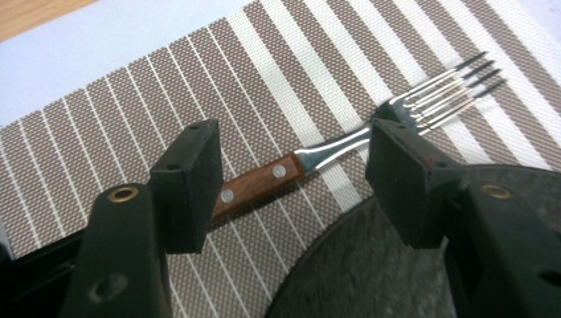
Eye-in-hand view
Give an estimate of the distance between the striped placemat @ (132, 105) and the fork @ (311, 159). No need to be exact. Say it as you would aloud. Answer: Eleven centimetres.
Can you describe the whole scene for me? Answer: A fork with a riveted handle and metal tines lies diagonally on a striped woven placemat. A dark, round, plate-like object sits at the lower right, partly out of view. Two dark gripper fingers reach in from the bottom of the picture, one on each side.
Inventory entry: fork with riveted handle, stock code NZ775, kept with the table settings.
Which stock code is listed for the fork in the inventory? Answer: The fork's stock code is NZ775.
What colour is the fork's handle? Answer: Reddish brown
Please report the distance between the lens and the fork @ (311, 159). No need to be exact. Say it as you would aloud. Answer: Fifteen centimetres.
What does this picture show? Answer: It shows a fork lying on a striped placemat beside a dark round object, with a gripper's two fingers in the foreground.
